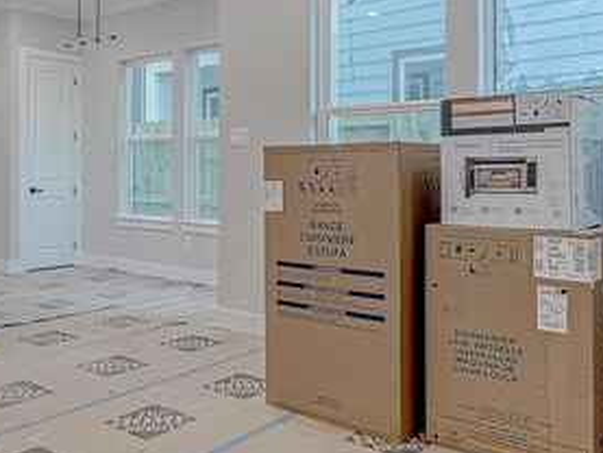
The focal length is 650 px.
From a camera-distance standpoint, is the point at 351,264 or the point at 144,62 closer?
the point at 351,264

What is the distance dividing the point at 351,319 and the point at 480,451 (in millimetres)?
719

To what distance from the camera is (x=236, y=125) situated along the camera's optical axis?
4.58 meters

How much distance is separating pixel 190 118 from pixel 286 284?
13.1 ft

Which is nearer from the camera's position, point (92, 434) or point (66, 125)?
point (92, 434)

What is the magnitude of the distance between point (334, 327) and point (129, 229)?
478 centimetres

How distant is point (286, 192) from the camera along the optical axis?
3.16m

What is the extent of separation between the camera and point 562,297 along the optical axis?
8.26 ft

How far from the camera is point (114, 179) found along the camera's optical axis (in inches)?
292

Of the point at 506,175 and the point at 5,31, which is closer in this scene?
the point at 506,175

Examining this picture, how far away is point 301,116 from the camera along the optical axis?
429 cm

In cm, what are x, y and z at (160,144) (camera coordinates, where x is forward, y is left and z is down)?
(713, 160, -92)

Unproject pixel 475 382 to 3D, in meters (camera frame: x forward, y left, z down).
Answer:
(2.75, -0.69, 0.61)

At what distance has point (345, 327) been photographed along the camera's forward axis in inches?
118

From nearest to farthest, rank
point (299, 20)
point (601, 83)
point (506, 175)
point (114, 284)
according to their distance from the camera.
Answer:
point (506, 175), point (601, 83), point (299, 20), point (114, 284)

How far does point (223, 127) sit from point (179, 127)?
2282 mm

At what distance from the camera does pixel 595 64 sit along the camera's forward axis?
3.35 m

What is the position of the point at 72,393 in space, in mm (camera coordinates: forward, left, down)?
(3334, 1180, 844)

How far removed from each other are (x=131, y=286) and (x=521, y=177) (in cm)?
463

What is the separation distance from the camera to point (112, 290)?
616cm

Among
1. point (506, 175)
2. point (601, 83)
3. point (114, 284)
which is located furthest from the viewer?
point (114, 284)

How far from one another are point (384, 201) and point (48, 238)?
573 cm

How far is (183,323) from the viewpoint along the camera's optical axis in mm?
4888
